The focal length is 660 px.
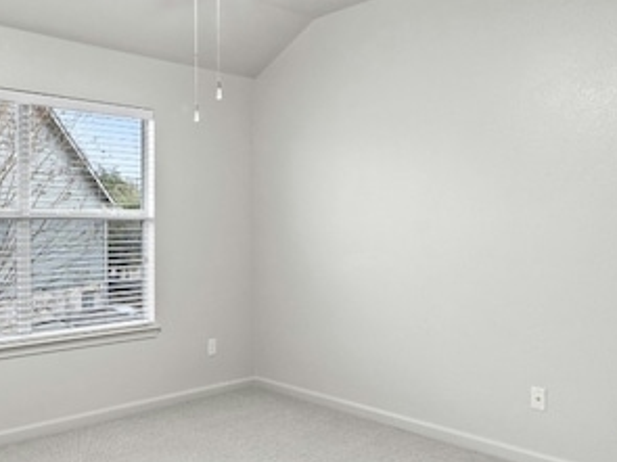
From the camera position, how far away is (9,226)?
11.4 ft

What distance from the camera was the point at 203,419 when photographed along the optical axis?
403 cm

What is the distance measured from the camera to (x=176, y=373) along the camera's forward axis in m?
4.35

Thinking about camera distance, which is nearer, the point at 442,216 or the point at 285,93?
the point at 442,216

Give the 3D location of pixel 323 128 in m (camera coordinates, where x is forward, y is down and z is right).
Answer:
(4.46, -0.67, 0.07)

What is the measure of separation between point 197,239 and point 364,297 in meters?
1.18

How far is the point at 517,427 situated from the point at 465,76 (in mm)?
1870

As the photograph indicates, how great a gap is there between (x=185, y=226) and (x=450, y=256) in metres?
1.70

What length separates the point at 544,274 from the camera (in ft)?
11.6

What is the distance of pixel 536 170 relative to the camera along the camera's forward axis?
11.7 ft

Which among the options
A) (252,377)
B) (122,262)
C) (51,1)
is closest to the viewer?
(51,1)

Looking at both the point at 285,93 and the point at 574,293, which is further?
the point at 285,93

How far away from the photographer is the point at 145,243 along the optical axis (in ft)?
13.8

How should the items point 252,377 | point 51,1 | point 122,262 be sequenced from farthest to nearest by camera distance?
point 252,377, point 122,262, point 51,1

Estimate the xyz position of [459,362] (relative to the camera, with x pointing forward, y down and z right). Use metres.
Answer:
(3.84, 0.73, 0.79)

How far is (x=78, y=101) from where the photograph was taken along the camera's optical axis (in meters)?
3.78

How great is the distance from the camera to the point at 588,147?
3392 millimetres

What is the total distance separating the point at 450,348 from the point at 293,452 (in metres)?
1.06

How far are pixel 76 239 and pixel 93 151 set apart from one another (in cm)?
56

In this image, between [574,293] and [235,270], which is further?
[235,270]

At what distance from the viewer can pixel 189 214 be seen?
4432 millimetres

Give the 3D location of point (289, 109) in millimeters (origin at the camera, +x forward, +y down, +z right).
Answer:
(4637, -838, -154)

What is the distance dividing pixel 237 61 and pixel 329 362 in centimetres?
214
